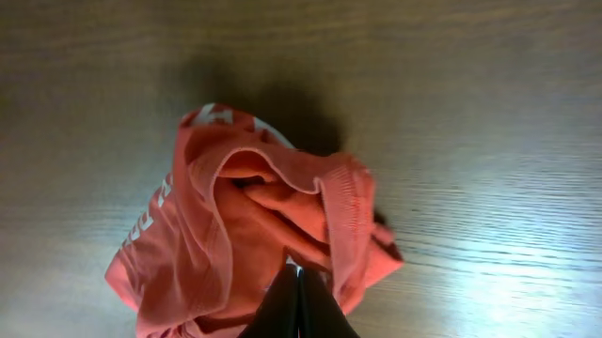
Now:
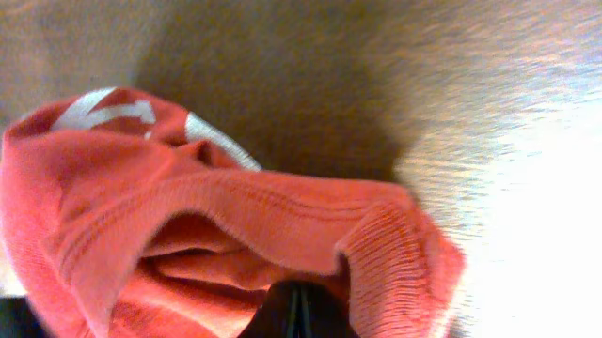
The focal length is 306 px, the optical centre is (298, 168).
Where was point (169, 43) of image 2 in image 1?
[248, 83]
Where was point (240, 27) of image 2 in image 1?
[288, 78]
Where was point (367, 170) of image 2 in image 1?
[344, 142]
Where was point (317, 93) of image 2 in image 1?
[323, 107]
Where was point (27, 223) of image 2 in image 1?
[185, 165]
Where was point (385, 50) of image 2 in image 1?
[352, 89]
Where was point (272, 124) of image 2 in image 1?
[299, 122]
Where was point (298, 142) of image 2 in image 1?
[312, 130]
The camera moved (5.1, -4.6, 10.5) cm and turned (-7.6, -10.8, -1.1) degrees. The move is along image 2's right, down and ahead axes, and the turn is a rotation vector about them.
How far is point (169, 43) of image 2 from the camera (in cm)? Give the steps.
Same point in image 1: (248, 83)
Lens distortion: small
Corrected for the turn = (248, 83) rotated by (7.6, 10.8, 1.1) degrees = (307, 38)
Disparity in x = 307 - 169 = 138 px
Pixels from centre = 307 - 298 = 9 px
Depth = (focal length × move right - pixels from centre × move ahead) / disparity = (306 × 5.1 - 9 × 10.5) / 138 = (1560.6 - 94.5) / 138 = 1466.1 / 138 = 10.6 cm
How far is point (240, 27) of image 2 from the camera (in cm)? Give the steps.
Same point in image 1: (288, 78)
Lens distortion: small
Corrected for the turn = (288, 78) rotated by (7.6, 10.8, 1.1) degrees = (349, 31)
Disparity in x = 349 - 240 = 109 px
Pixels from centre = 349 - 298 = 51 px
Depth = (focal length × move right - pixels from centre × move ahead) / disparity = (306 × 5.1 - 51 × 10.5) / 109 = (1560.6 - 535.5) / 109 = 1025.1 / 109 = 9.4 cm
